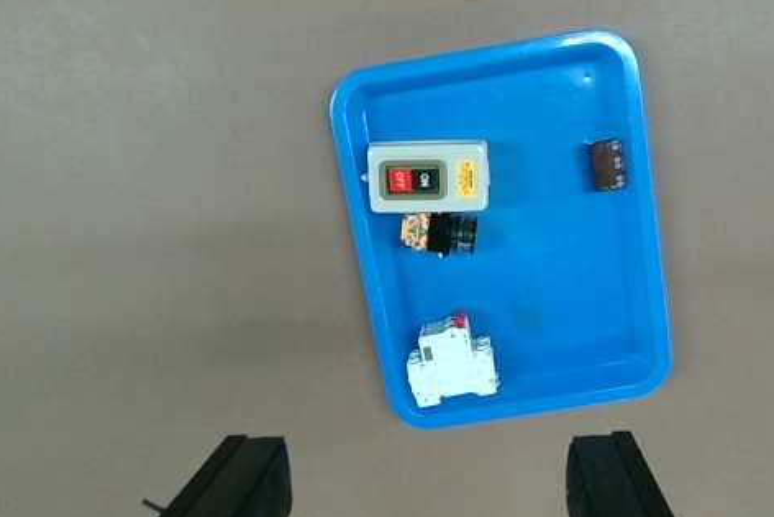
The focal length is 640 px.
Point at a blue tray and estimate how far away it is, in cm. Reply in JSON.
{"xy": [560, 279], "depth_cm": 59.7}
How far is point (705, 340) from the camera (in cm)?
60.9
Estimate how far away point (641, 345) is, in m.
0.598
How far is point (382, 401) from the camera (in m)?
0.623
